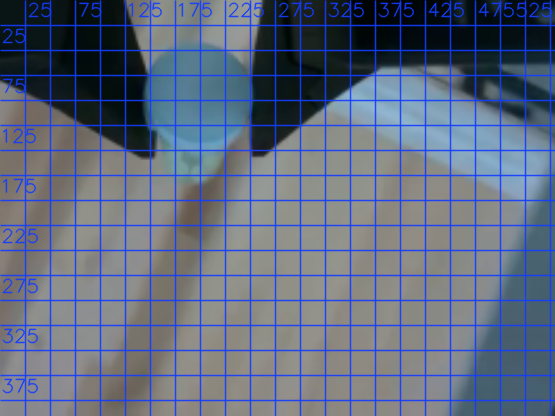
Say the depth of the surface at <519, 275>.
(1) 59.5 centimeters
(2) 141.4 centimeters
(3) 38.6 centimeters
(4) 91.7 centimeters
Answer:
(2) 141.4 centimeters
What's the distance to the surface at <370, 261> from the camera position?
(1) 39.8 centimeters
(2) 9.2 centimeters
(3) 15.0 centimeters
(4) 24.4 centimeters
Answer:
(4) 24.4 centimeters
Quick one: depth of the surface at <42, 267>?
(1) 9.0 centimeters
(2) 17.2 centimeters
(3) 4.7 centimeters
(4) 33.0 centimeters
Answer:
(4) 33.0 centimeters
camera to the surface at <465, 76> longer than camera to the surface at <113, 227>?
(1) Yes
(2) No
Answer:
(2) No
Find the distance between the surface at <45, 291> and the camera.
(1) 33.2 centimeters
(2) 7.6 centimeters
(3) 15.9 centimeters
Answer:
(1) 33.2 centimeters
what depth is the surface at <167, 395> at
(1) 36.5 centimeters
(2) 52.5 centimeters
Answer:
(1) 36.5 centimeters
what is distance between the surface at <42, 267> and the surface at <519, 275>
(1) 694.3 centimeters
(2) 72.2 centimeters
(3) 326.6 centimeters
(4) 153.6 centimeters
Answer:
(4) 153.6 centimeters
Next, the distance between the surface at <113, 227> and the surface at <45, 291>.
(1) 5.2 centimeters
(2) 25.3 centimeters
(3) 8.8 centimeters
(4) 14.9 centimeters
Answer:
(3) 8.8 centimeters
